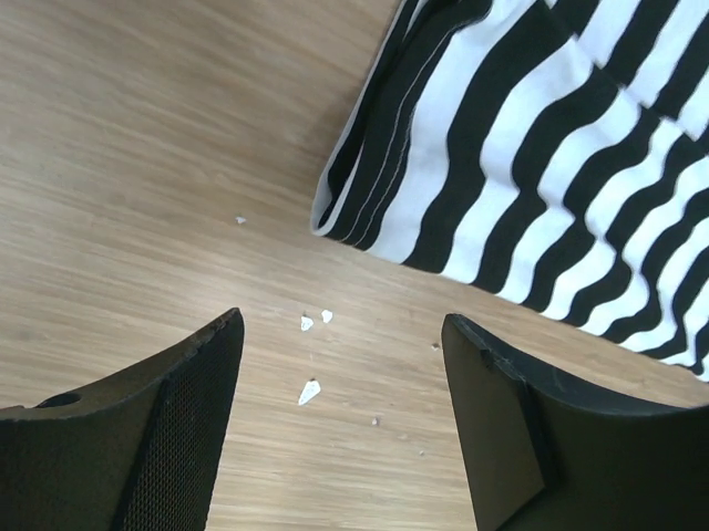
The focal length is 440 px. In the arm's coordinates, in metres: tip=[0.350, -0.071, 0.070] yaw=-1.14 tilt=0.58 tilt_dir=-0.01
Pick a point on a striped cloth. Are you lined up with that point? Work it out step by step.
Striped cloth: at (521, 159)
Going straight down, the gripper lands at: (313, 266)
Offset right in the picture ≈ 0.098 m
Offset up in the picture ≈ 0.046 m
Picture right, in the arm's axes = (cos(yaw), sin(yaw)) = (cos(-1.14), sin(-1.14)) = (0.418, -0.909)
Picture up, in the arm's axes = (-sin(yaw), cos(yaw)) = (0.909, 0.418)
Move = offset right × picture right + offset up × picture up = 0.098 × (0.418, -0.909) + 0.046 × (0.909, 0.418) = (0.083, -0.070) m
New position = tip + move = (0.350, -0.071) + (0.083, -0.070) = (0.433, -0.141) m
Length of the move = √(0.083² + (-0.070)²) = 0.109 m
Lined up (within 0.02 m)? 0.109 ≥ 0.02, so no
